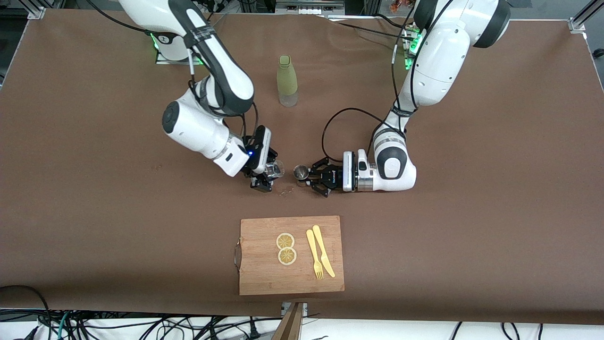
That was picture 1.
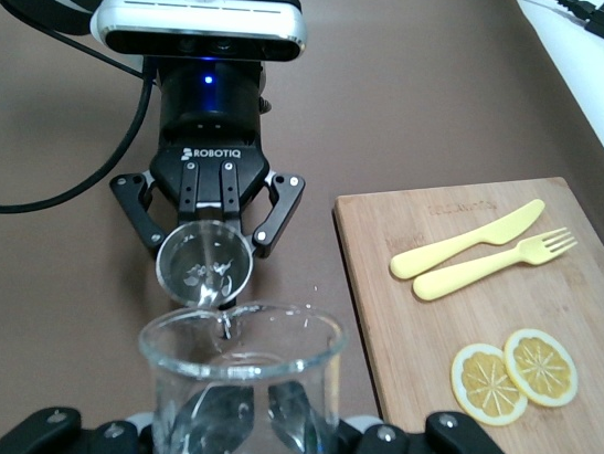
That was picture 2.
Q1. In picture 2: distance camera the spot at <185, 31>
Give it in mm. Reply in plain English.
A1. From the look of it, the spot at <185, 31> is 224 millimeters from the camera.

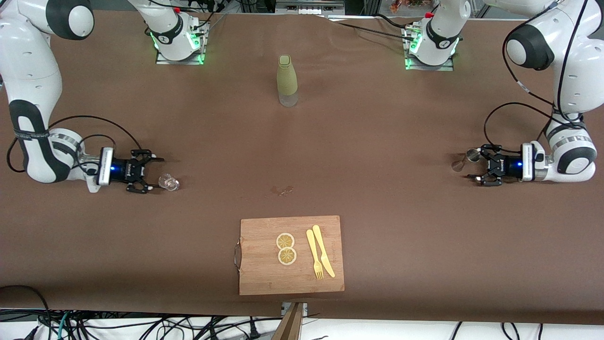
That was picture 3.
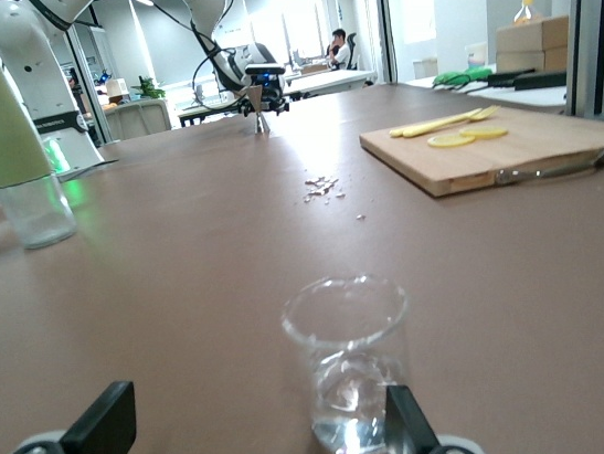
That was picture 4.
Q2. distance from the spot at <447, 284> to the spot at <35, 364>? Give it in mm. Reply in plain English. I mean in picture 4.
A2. The spot at <447, 284> and the spot at <35, 364> sit about 279 millimeters from each other.

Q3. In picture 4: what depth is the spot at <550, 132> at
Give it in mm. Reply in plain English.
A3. The camera sees the spot at <550, 132> at a depth of 508 millimeters.

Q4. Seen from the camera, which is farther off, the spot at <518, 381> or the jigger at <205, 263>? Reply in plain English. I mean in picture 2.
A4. Comparing how far the spot at <518, 381> and the jigger at <205, 263> are from the camera, the farther is the spot at <518, 381>.

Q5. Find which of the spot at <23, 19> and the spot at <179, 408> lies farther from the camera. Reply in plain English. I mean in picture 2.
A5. Between the spot at <23, 19> and the spot at <179, 408>, the more distant from the lens is the spot at <23, 19>.

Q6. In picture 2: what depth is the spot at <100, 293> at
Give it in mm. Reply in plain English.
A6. The spot at <100, 293> sits 351 millimeters from the camera.

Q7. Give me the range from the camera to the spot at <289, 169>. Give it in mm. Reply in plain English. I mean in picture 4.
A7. Relative to the camera, the spot at <289, 169> sits at a depth of 660 millimeters.

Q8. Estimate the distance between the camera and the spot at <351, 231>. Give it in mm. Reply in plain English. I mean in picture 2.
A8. From the look of it, the spot at <351, 231> is 382 millimeters from the camera.

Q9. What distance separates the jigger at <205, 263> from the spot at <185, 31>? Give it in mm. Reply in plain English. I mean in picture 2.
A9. The straight-line distance between the jigger at <205, 263> and the spot at <185, 31> is 122 millimeters.

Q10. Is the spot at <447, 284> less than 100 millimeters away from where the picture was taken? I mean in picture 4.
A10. No

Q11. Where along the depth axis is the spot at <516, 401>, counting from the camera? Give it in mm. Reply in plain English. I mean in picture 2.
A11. The camera is separated from the spot at <516, 401> by 315 millimeters.

